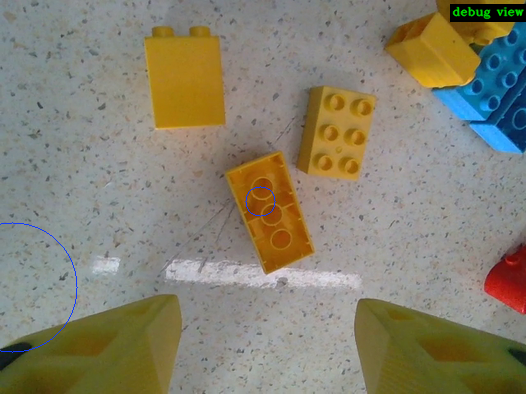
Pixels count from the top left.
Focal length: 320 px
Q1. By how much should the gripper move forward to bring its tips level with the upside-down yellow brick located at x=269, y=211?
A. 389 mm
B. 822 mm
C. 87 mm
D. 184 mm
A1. C. 87 mm

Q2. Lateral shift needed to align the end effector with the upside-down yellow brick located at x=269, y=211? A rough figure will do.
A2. right: 1 mm

